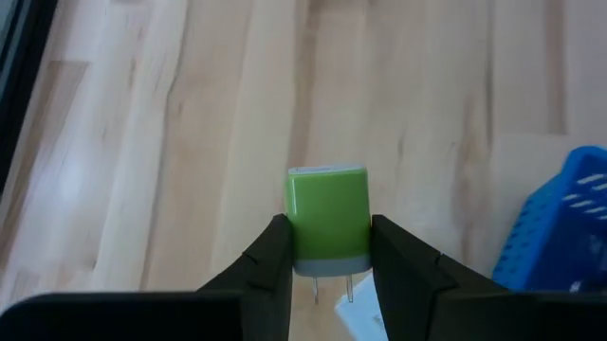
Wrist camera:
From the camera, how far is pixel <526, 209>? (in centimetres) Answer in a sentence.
Relative to the camera, pixel <526, 209> sits at a depth of 16.9 cm.

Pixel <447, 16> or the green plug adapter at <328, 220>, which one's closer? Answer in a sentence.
Comparing how far the green plug adapter at <328, 220> and pixel <447, 16> are from the camera, the nearer is the green plug adapter at <328, 220>.

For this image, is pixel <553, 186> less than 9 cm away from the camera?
No

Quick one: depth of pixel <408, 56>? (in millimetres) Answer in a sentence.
Measured from the camera, pixel <408, 56> is 214 mm away.

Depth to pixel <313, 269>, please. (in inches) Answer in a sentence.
The distance from the camera to pixel <313, 269> is 3.9 in.

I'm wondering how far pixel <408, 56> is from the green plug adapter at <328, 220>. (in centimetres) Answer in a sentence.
The distance separating the green plug adapter at <328, 220> and pixel <408, 56> is roughly 16.5 cm.

